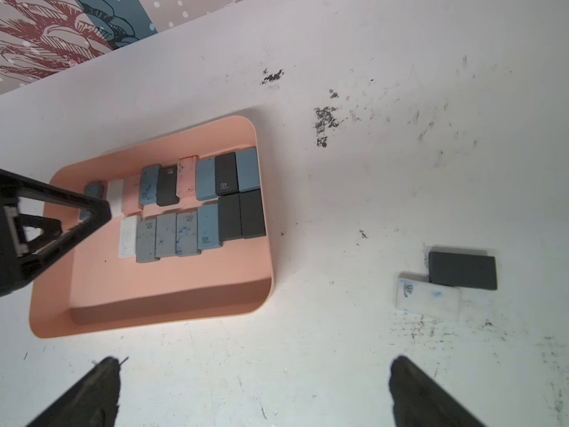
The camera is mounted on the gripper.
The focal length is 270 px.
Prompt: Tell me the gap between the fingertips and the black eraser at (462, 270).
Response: 8.3 inches

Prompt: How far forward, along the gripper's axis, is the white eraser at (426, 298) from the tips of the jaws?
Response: 4.3 inches

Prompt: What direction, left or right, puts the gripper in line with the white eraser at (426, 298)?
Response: right

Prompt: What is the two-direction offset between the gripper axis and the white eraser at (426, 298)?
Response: right 5.5 inches, then down 2.7 inches

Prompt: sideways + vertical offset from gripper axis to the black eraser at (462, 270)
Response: right 6.6 inches, then down 1.9 inches

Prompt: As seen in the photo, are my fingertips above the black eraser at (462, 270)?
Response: no

